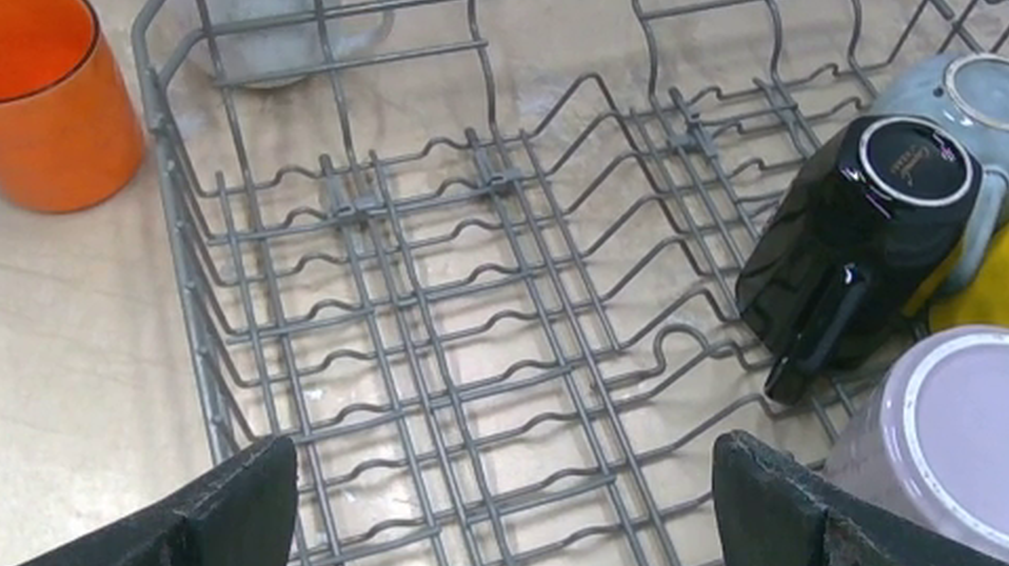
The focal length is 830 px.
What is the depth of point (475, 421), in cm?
39.8
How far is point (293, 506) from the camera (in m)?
0.150
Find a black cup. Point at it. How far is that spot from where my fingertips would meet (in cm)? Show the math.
Where the fingertips would meet: pixel (502, 448), depth ≈ 15.0 cm
Black cup: pixel (866, 224), depth ≈ 33.5 cm
Ahead = object depth - fingertip depth = 33.5 - 15.0 = 18.5 cm
Right of the fingertips ≈ 14.6 cm
Down from the fingertips ≈ -7.1 cm
Straight-line distance = √(ahead² + right² + down²) = √(18.5² + 14.6² + (-7.1)²) = 24.6 cm
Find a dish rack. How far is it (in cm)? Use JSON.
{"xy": [460, 249], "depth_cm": 44.3}
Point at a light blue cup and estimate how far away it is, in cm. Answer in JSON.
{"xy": [984, 97], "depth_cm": 39.2}
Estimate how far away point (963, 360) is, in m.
0.324
